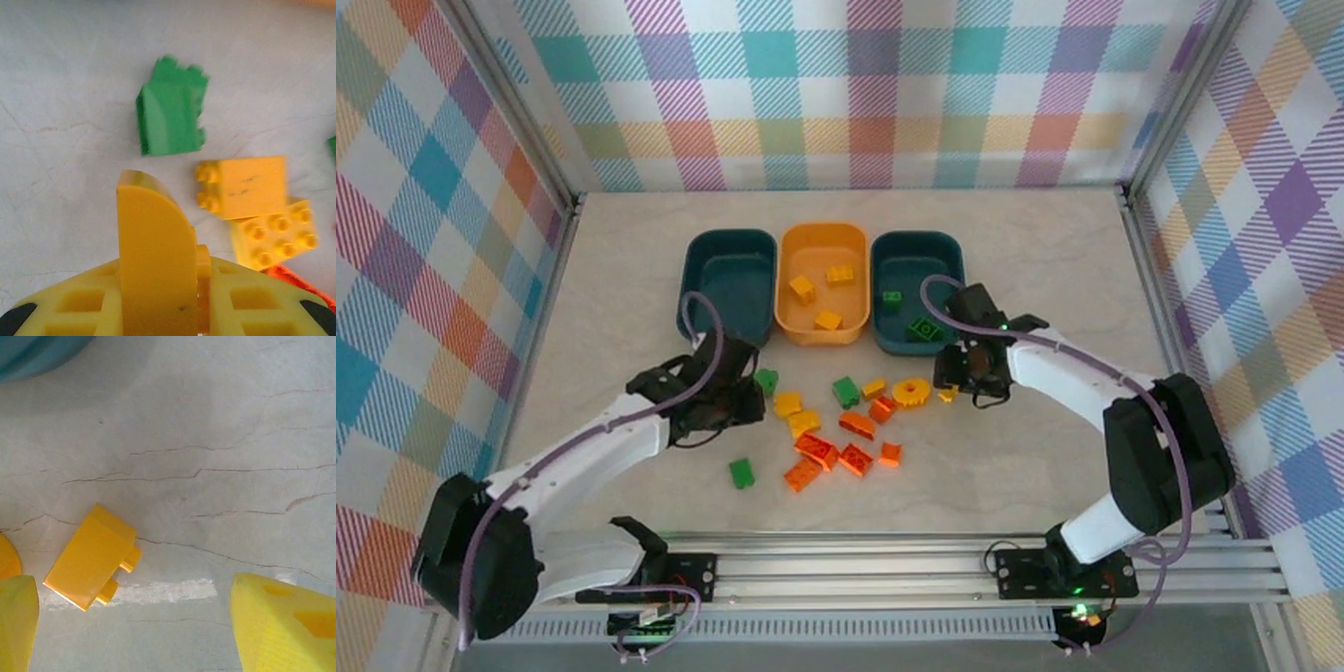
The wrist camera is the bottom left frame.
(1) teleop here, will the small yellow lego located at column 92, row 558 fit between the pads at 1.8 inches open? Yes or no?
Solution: Yes.
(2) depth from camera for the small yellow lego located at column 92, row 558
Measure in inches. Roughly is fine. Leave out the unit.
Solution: 5
